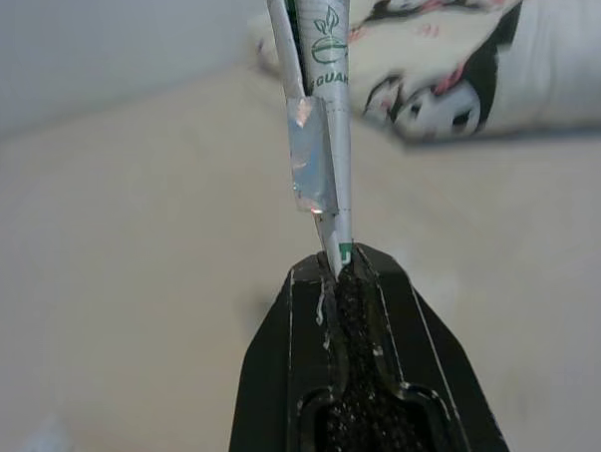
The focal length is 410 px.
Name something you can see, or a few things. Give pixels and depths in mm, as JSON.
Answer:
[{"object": "wrapper", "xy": [320, 132], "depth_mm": 99}]

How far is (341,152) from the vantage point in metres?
0.101

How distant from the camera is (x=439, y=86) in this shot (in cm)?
35.4

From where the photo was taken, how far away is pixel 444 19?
54.9 cm

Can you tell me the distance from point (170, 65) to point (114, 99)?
0.134 metres

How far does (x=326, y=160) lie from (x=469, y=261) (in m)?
0.198

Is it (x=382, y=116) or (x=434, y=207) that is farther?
(x=382, y=116)

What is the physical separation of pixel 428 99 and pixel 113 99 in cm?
68.8

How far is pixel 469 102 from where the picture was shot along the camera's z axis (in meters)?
0.338

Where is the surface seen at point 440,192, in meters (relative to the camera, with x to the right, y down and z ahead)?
(0.112, -0.027, 0.324)

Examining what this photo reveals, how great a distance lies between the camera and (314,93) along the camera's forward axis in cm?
10.3

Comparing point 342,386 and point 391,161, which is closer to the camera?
point 342,386

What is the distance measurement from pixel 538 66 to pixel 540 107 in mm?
33

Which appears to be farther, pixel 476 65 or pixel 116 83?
pixel 116 83

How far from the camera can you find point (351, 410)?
0.201ft

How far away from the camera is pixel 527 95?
326 millimetres

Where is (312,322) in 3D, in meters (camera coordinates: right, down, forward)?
(0.002, 0.017, 0.071)

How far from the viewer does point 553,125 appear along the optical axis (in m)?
0.345
